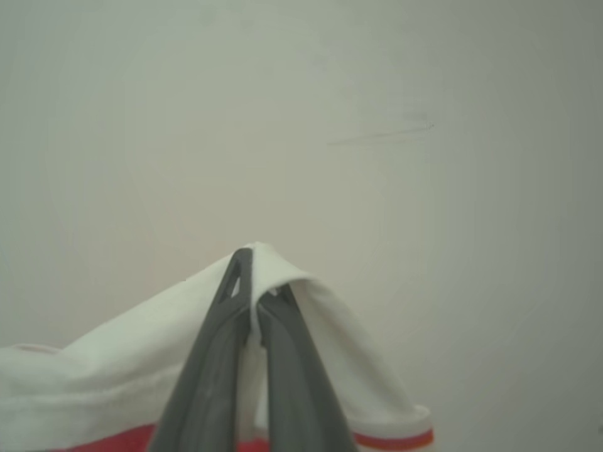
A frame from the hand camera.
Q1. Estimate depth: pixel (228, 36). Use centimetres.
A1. Approx. 34.2 centimetres

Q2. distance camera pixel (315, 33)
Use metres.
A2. Approx. 0.341 metres

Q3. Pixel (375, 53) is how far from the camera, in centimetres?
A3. Approx. 34.1 centimetres

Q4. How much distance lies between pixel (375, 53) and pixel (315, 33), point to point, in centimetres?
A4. Approx. 6.7 centimetres

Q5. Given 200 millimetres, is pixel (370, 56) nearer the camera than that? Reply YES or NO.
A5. NO

